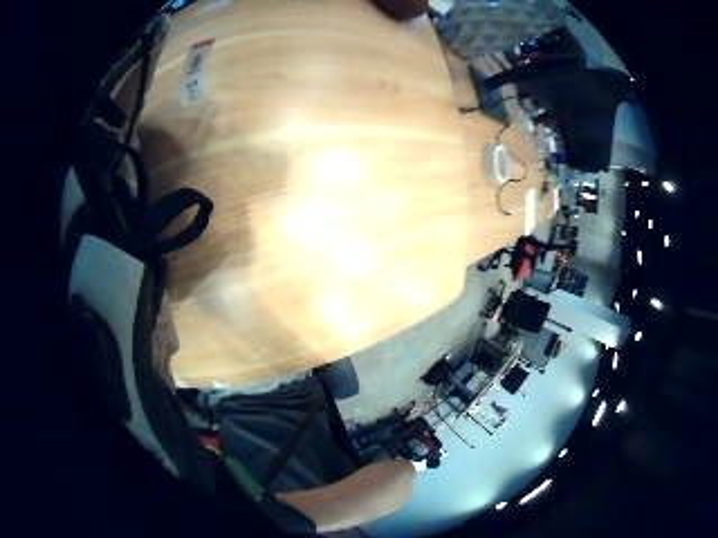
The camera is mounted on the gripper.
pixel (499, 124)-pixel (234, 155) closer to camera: pixel (234, 155)
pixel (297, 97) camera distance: 150mm
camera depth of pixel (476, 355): 2419mm
